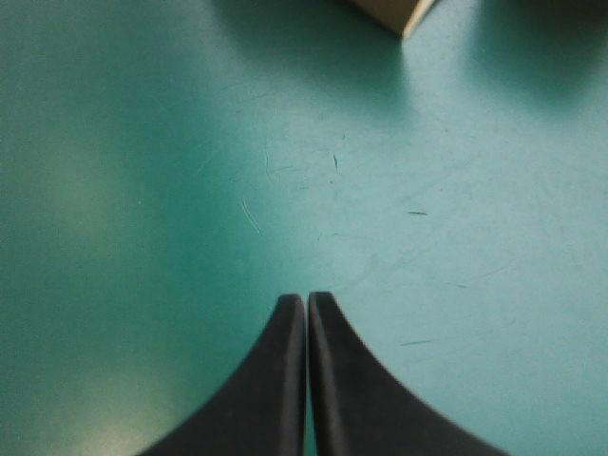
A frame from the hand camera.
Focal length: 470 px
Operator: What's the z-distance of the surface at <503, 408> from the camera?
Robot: 204 mm.
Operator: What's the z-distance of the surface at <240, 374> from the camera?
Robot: 80 mm.
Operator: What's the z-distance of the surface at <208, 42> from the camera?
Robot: 282 mm.
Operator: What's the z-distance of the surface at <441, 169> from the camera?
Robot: 246 mm.
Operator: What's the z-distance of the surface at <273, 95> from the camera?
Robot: 267 mm.
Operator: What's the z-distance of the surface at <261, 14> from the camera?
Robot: 288 mm.
